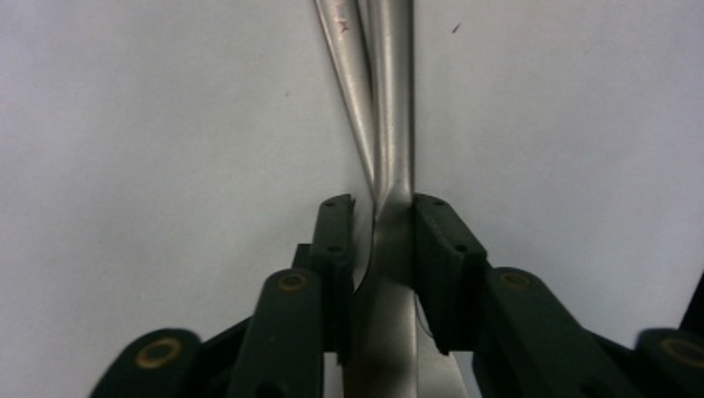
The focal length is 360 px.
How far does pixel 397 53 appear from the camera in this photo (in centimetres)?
9.4

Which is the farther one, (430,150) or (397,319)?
(430,150)

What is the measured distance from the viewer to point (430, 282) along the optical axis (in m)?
0.079

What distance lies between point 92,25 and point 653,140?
7.00 inches

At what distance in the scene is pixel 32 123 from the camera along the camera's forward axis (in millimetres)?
108

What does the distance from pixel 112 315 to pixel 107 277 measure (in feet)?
0.038

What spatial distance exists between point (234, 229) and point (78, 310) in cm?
5.3

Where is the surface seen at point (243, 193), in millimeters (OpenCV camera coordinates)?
(-33, -2, 110)

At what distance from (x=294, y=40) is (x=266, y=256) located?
0.067 metres

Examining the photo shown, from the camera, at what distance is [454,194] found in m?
0.112

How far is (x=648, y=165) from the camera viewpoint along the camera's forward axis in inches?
4.48

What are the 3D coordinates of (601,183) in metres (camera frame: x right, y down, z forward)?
(0.079, -0.005, 0.113)

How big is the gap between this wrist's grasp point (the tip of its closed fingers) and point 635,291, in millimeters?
84

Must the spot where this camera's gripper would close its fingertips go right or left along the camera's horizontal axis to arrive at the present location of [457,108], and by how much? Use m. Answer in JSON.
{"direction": "right", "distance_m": 0.023}

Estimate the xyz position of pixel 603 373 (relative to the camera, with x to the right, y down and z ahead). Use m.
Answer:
(0.032, 0.022, 0.045)

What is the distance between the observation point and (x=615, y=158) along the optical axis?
11.3 cm

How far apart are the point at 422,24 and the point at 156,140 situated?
0.089 meters

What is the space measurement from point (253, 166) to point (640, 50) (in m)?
0.127

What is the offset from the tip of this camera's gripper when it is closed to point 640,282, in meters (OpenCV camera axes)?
(0.082, 0.019, 0.000)

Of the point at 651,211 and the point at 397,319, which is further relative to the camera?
the point at 651,211

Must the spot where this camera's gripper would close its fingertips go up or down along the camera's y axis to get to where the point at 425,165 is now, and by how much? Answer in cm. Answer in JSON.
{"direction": "up", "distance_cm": 1.8}

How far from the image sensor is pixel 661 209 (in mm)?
114

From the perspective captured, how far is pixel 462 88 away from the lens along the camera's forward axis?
0.367 ft

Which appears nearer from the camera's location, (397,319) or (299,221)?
(397,319)

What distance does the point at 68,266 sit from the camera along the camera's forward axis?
10.8 centimetres
